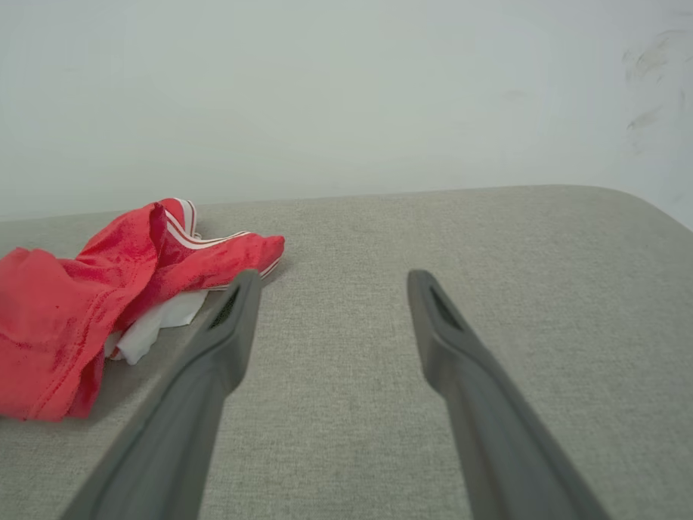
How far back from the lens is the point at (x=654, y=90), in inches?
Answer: about 21.3 inches
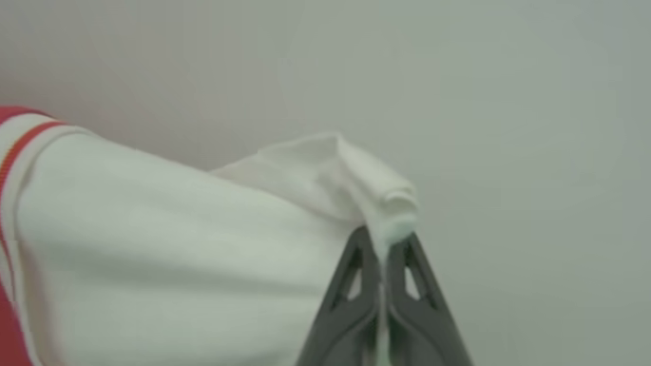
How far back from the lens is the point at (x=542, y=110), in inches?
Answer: about 9.0 inches
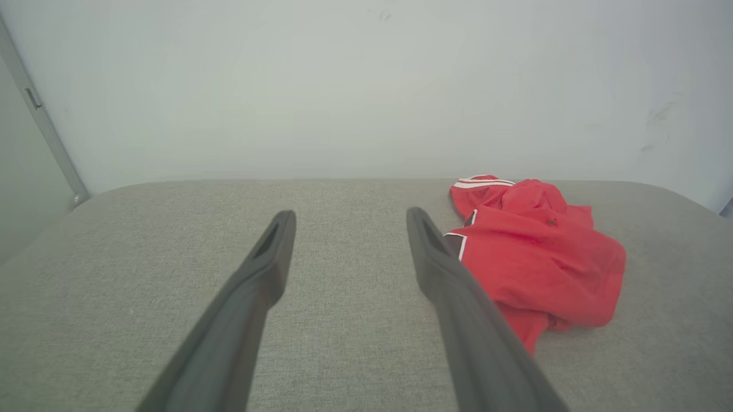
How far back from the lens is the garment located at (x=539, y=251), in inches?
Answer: about 9.1 inches
